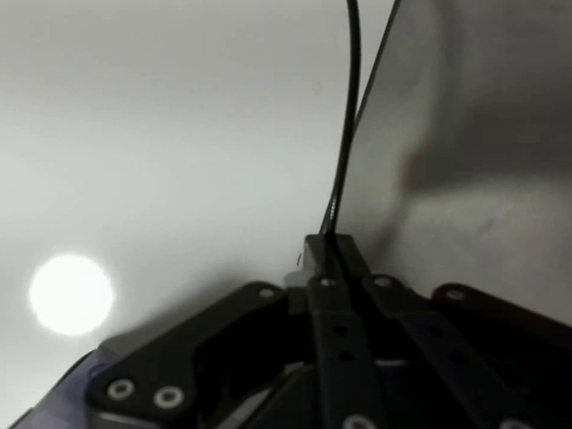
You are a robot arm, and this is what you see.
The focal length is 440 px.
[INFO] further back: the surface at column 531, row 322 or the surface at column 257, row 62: the surface at column 257, row 62
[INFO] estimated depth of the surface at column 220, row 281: 0.258 m
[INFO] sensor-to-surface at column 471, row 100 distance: 0.232 m
